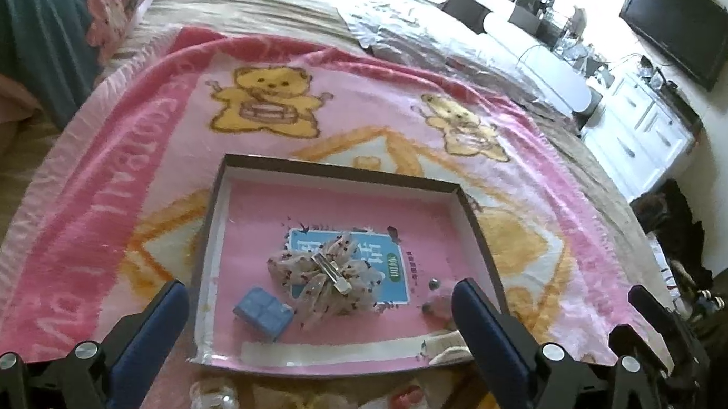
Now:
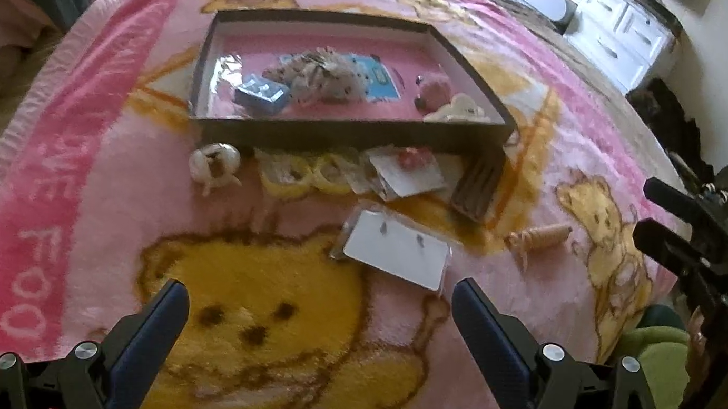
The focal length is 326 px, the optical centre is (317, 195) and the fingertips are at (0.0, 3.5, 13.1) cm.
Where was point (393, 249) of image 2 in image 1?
out of view
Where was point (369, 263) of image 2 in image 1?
out of view
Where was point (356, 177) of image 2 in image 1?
out of view
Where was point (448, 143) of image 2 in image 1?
[442, 367]
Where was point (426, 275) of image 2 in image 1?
out of view
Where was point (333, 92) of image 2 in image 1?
[339, 310]
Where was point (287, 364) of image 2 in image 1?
out of view
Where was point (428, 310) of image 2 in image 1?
out of view
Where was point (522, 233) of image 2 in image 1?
out of view
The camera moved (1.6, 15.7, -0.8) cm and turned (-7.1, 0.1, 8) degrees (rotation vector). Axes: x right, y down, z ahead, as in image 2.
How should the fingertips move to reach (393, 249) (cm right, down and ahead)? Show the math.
In image 1: out of view, so can't triangulate
Depth ≈ 19.9 cm
Right of the camera ≈ 4.8 cm
Down from the camera ≈ 3.4 cm
Offset = (right, down, depth) - fingertips = (4.8, 3.4, 19.9) - (0.0, 3.5, 13.1) = (4.8, -0.1, 6.8) cm
Between the fingers? no
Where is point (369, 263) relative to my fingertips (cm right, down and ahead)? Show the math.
In image 1: out of view, so can't triangulate
Depth ≈ 19.2 cm
Right of the camera = (x - centre x) * depth / focal length = (369 - 317) * 19.2 / 326 = 3.1 cm
Down from the camera = (y - centre y) * depth / focal length = (263 - 195) * 19.2 / 326 = 4.0 cm
Offset = (right, down, depth) - fingertips = (3.1, 4.0, 19.2) - (0.0, 3.5, 13.1) = (3.1, 0.5, 6.1) cm
Between the fingers? no
